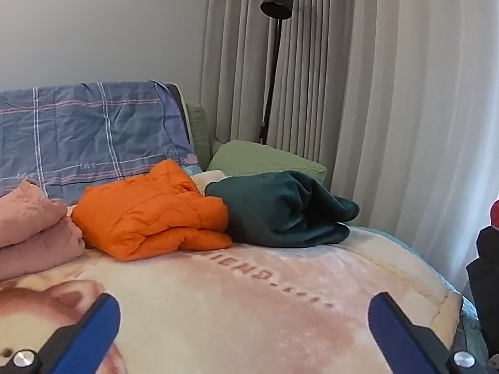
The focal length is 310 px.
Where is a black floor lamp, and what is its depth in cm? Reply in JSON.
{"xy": [277, 2], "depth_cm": 93.2}
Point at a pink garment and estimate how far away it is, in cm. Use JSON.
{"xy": [19, 236], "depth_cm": 40.3}
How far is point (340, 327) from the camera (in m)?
0.38
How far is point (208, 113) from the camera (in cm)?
161.5
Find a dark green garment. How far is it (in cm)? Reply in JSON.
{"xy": [282, 211], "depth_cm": 52.8}
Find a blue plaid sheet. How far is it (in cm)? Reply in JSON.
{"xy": [19, 141], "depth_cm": 88.6}
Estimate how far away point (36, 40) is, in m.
0.94
